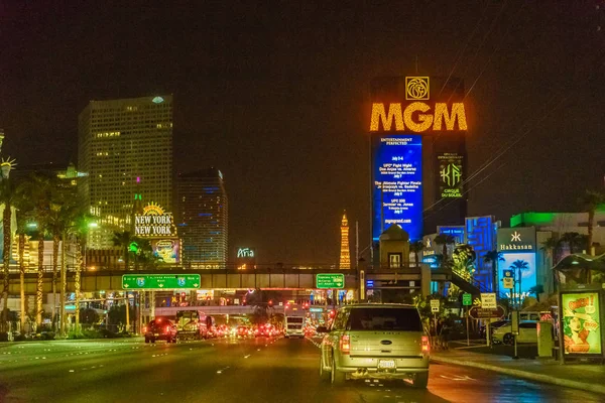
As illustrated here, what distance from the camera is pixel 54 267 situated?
7619cm

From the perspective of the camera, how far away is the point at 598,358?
87.1 ft

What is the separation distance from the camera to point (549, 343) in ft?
105

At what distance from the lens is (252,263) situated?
74938 mm

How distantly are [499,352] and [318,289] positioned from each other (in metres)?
40.4

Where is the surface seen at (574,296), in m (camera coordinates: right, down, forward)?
(8.49, 2.98, 27.12)

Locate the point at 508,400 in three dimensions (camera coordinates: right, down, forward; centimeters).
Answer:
(425, 411, 1791)

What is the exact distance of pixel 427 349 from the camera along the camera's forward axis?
19578 mm

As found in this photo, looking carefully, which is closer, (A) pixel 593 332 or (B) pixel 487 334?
(A) pixel 593 332

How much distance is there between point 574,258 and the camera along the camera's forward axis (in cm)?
2794

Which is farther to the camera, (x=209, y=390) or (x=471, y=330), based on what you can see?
(x=471, y=330)

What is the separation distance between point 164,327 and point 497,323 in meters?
24.1

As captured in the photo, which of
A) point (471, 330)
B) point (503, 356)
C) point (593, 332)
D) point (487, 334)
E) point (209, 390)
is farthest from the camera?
point (471, 330)

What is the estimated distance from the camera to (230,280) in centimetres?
7725

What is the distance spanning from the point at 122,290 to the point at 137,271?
2.41m

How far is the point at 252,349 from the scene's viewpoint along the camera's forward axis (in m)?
45.3

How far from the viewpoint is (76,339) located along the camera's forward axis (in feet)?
233

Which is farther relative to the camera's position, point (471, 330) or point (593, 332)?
point (471, 330)

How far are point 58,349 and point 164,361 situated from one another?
17.7m

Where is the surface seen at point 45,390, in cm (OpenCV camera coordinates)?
(-576, 425, 1950)

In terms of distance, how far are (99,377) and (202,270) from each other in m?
54.4

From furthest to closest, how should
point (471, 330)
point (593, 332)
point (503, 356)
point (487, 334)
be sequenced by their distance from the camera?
point (471, 330)
point (487, 334)
point (503, 356)
point (593, 332)

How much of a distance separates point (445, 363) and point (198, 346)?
71.8 ft
